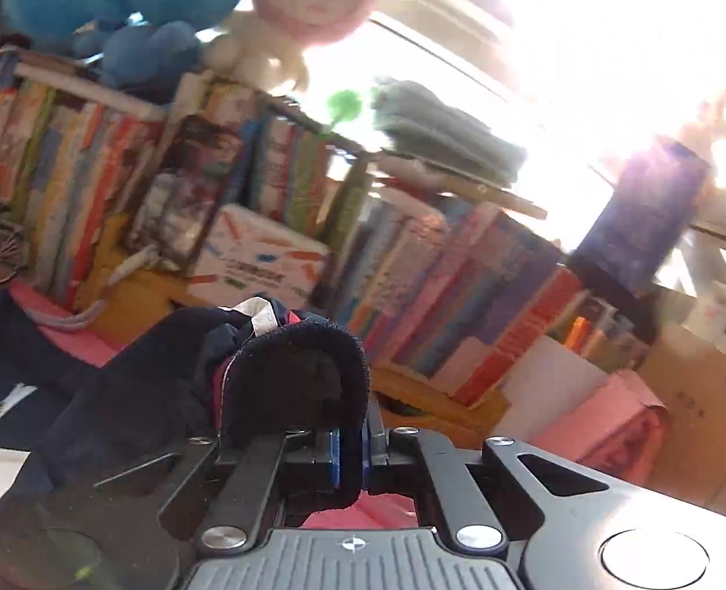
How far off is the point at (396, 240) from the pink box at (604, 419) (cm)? About 26.1 cm.
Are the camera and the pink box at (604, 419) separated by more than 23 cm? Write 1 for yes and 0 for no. 1
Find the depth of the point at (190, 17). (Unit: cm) I'd say 35.5 cm.
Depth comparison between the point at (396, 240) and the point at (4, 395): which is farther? The point at (396, 240), by depth.
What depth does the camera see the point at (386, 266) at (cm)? Depth: 43.9 cm.
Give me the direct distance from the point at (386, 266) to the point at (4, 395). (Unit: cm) Around 36.5 cm, point to point.
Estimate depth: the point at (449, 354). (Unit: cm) Roughly 49.8 cm from the viewpoint.
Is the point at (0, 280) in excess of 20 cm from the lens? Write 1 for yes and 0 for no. 1
